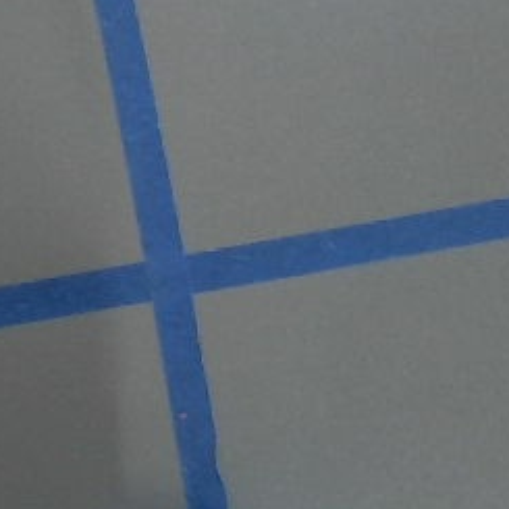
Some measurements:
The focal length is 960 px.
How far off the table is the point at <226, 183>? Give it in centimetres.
0.0
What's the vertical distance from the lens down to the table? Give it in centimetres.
23.7
